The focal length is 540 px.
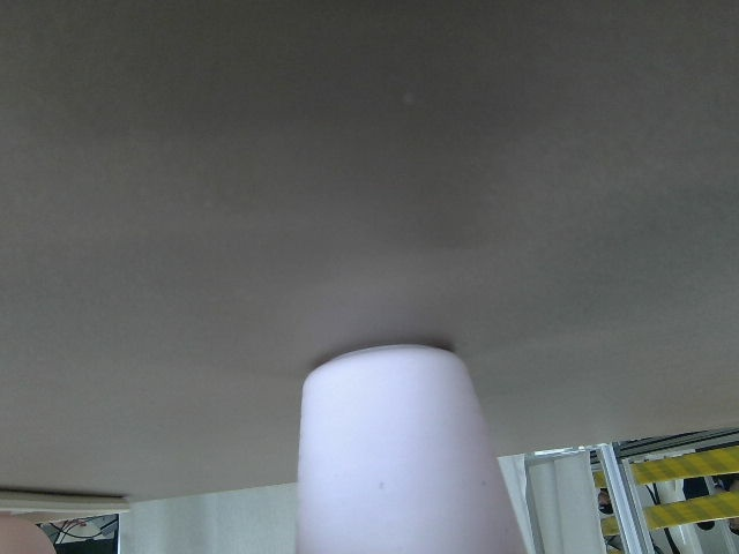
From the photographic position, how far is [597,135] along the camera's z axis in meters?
0.081

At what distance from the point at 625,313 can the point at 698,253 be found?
45 mm

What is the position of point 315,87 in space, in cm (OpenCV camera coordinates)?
(-0.7, -2.3, 6.5)

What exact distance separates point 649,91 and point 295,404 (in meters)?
0.199

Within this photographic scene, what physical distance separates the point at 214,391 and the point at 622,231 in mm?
150

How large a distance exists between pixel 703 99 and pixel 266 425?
251mm

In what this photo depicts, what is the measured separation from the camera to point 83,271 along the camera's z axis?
100mm

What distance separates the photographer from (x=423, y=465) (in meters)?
0.148

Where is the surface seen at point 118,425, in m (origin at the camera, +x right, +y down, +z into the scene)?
(-0.109, 0.063, 0.233)

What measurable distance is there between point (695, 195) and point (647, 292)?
58 millimetres

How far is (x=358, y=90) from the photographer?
66 mm

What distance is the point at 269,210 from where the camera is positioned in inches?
3.51

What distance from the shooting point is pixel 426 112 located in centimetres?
7.2

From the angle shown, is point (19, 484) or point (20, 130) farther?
point (19, 484)

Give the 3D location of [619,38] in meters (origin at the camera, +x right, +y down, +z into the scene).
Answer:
(0.030, -0.029, 0.064)

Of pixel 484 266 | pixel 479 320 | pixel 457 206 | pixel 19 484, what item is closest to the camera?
pixel 457 206

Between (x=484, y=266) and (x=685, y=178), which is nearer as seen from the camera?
(x=685, y=178)

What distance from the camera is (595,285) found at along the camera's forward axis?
0.144 metres

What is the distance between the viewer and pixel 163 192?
3.18 inches

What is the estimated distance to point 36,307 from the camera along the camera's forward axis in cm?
11.2

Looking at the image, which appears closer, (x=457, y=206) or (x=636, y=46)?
(x=636, y=46)

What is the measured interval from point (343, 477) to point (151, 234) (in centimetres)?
9.2

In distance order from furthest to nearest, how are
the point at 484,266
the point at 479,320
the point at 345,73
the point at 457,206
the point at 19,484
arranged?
the point at 19,484 > the point at 479,320 > the point at 484,266 > the point at 457,206 > the point at 345,73
